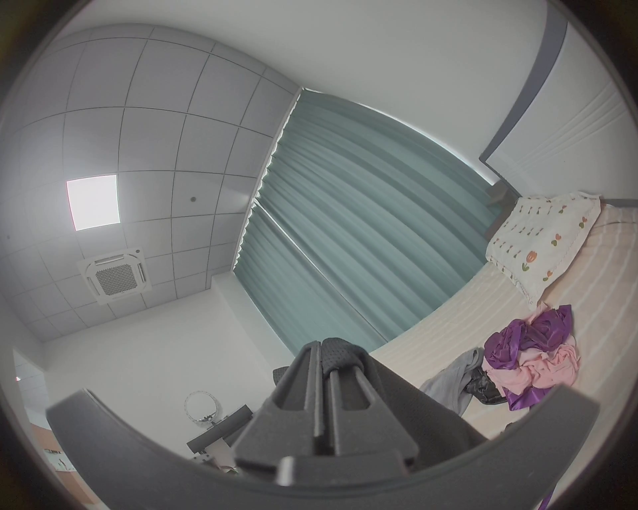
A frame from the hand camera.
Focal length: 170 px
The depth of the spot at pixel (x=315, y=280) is 209.0cm.
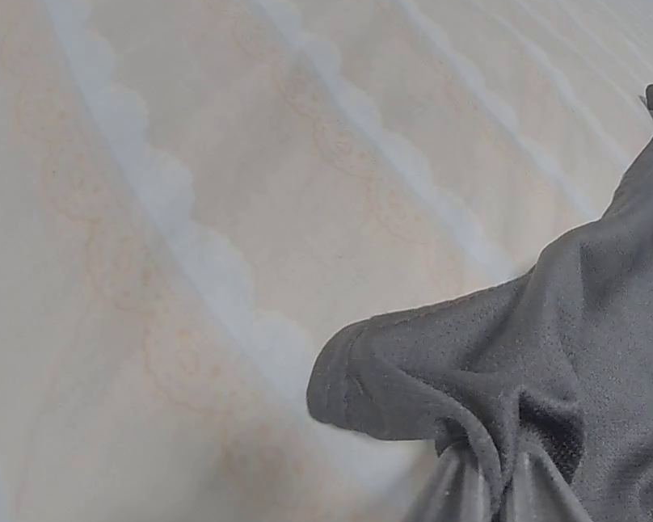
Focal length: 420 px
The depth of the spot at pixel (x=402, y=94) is 16.5cm.
